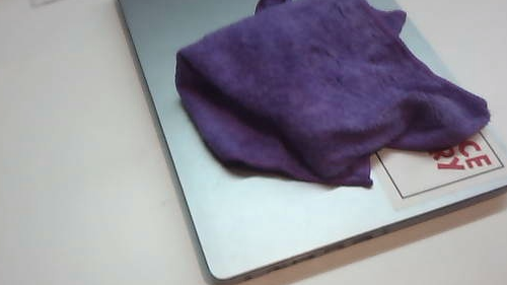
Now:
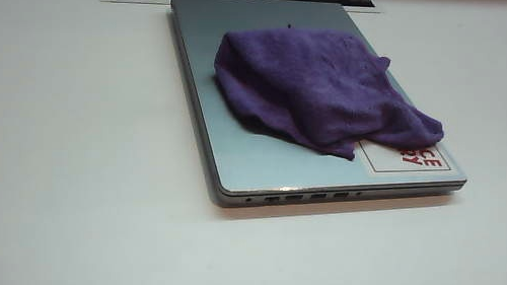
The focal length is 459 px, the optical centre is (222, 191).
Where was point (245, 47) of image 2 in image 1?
[207, 65]
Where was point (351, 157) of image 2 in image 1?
[369, 184]
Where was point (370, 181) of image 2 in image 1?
[397, 215]
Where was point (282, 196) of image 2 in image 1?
[288, 262]
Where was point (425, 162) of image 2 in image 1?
[468, 164]
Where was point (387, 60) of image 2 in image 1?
[402, 14]
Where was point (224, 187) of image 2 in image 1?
[215, 275]
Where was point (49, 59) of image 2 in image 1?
out of view
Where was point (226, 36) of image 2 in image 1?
[180, 54]
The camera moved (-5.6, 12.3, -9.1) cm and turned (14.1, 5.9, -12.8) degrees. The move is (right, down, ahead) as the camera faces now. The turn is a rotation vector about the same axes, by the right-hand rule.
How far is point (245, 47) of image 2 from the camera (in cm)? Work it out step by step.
In image 1: (207, 65)
Lens distortion: small
Corrected for the turn = (207, 65) rotated by (-14.1, -5.9, 12.8) degrees = (176, 174)
Shift in y = 174 - 47 = 127 px
Pixels from centre = 174 - 191 = -17 px
Depth = (focal length · move down - pixels from centre · move ahead) / shift = (459 · 12.3 - (-17) · (-9.1)) / 127 = (5645.7 - 154.7) / 127 = 5491 / 127 = 43.2 cm
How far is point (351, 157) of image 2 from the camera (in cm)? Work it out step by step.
In image 1: (369, 184)
Lens distortion: small
Corrected for the turn = (369, 184) rotated by (-14.1, -5.9, 12.8) degrees = (308, 325)
Shift in y = 325 - 157 = 168 px
Pixels from centre = 325 - 191 = 134 px
Depth = (focal length · move down - pixels from centre · move ahead) / shift = (459 · 12.3 - 134 · (-9.1)) / 168 = (5645.7 - (-1219.4)) / 168 = 6865.1 / 168 = 40.9 cm
